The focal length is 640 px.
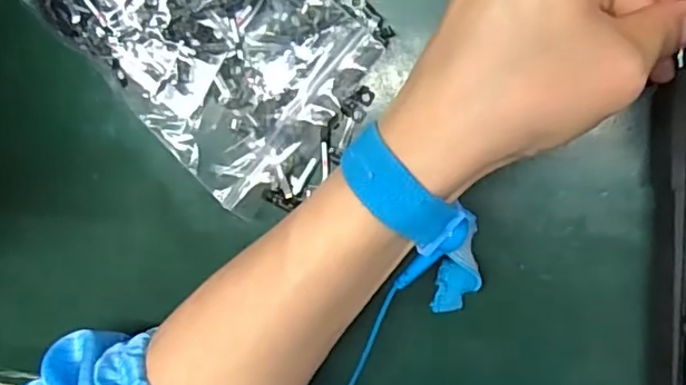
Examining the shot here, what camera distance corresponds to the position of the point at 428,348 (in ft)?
0.959

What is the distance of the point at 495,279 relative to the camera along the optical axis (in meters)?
0.284

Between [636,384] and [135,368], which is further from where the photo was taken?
[636,384]

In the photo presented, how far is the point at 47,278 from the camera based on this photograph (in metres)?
0.324

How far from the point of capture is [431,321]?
29.0cm

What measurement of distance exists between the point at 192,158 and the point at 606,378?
0.210m

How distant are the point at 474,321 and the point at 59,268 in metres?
0.206

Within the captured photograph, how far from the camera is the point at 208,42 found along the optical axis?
280 mm

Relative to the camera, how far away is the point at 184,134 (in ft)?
0.945

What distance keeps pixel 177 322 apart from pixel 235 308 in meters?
0.031

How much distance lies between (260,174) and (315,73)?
5.4 centimetres

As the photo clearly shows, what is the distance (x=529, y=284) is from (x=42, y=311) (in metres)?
0.239

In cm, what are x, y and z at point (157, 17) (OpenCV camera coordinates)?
(-8.0, -7.5, 27.6)

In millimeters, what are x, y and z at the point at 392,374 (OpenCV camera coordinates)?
(23, 85, 298)

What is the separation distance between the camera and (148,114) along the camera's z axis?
0.943 ft

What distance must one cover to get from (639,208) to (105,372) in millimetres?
231

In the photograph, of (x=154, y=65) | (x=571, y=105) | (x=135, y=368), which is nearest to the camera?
(x=571, y=105)

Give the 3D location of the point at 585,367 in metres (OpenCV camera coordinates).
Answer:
(0.109, 0.079, 0.286)

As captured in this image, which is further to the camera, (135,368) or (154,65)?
(154,65)

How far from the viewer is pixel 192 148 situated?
0.942ft

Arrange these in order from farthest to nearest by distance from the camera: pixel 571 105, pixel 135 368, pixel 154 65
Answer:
pixel 154 65
pixel 135 368
pixel 571 105

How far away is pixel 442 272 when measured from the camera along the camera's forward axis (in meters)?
0.277
